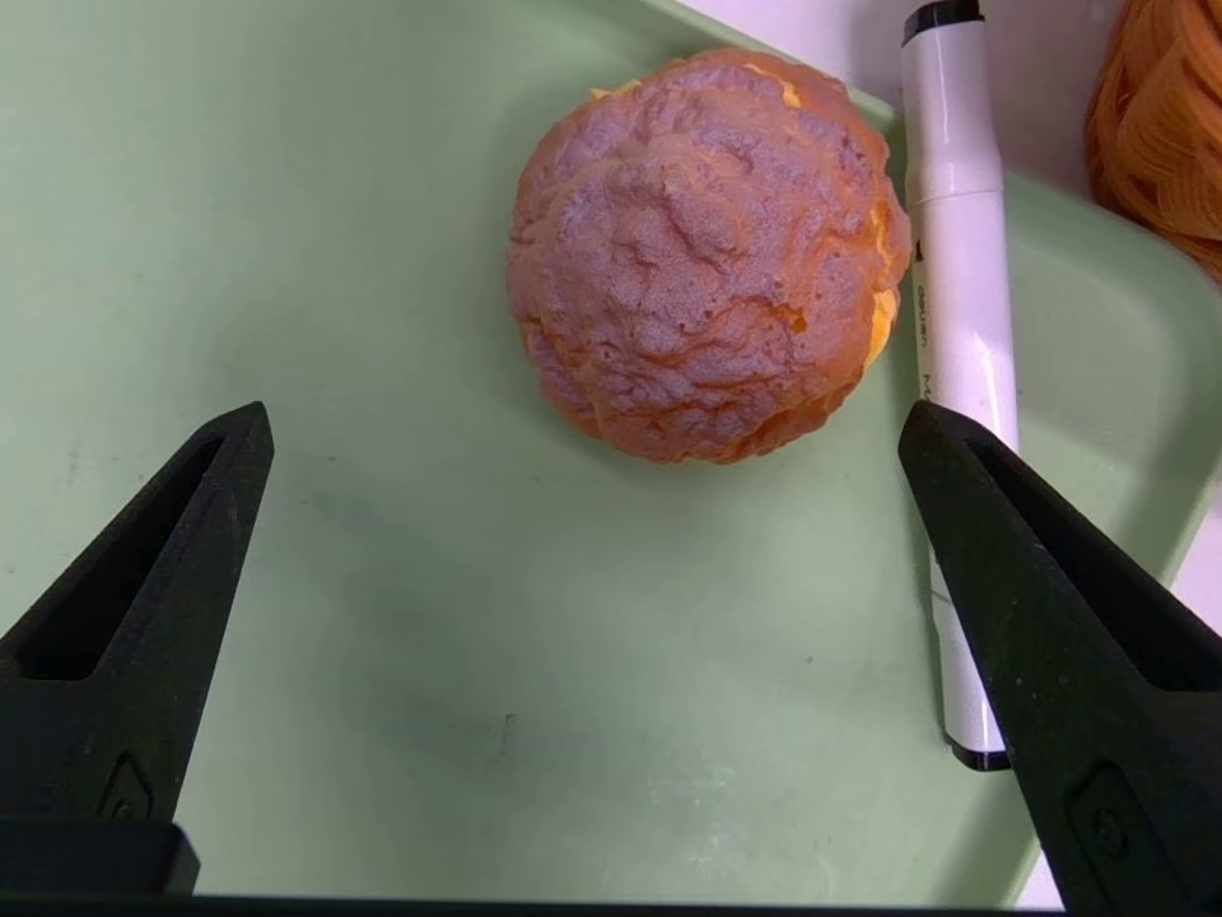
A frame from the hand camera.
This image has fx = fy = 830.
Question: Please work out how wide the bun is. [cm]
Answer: Measured across, the bun comes to 6.6 centimetres.

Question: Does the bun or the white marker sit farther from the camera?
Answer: In this photo, of the bun and the white marker, the more distant one is the white marker.

